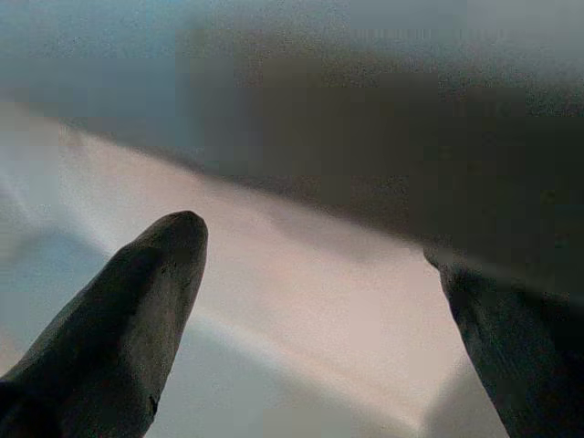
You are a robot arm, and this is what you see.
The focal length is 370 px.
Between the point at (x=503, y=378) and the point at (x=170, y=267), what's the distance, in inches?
2.7 inches.
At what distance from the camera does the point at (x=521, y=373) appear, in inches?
2.6 inches.
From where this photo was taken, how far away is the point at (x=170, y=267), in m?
0.074 meters.
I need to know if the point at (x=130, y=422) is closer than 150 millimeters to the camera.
Yes.
